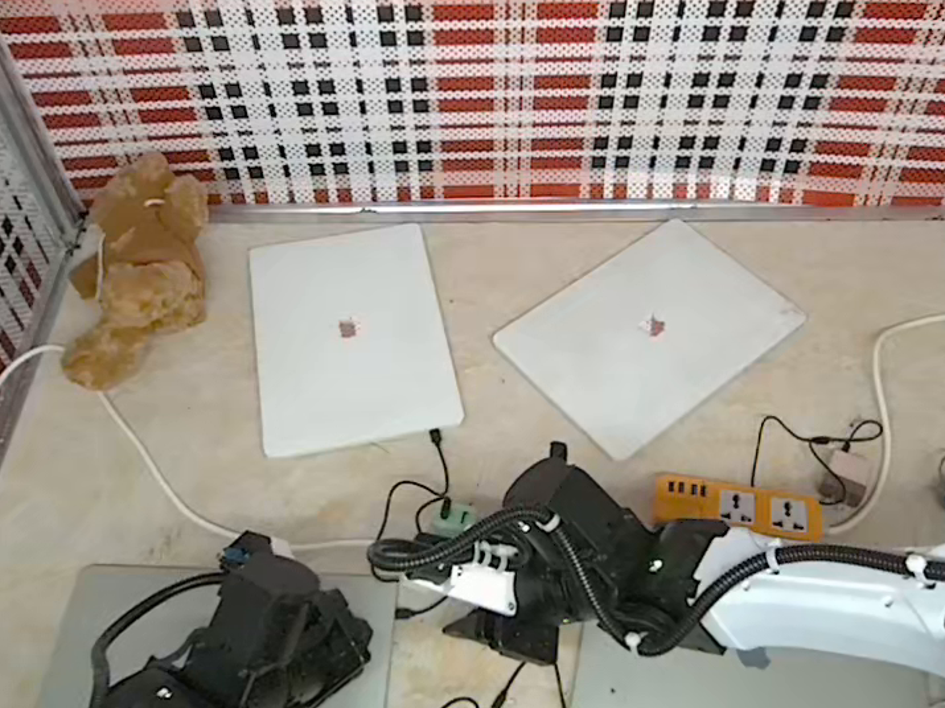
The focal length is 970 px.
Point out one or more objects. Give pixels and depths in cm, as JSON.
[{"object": "brown teddy bear", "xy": [146, 274], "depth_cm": 97.1}]
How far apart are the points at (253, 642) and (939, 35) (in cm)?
95.4
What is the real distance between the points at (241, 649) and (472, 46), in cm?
71.0
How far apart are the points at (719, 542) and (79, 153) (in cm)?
93.9
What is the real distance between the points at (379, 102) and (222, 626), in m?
0.685
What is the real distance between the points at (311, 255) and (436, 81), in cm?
26.1
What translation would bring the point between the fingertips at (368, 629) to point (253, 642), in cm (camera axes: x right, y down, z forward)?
-5.1, -6.2, -21.2
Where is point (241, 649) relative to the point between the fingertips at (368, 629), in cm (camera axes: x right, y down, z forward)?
-5.8, -5.8, -21.3
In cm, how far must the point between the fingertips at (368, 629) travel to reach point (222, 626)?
23.0
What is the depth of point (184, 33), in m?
1.078
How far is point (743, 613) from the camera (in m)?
0.580
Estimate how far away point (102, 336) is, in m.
1.023
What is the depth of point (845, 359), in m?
1.092
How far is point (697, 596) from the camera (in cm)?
60.4
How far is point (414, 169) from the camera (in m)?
1.261
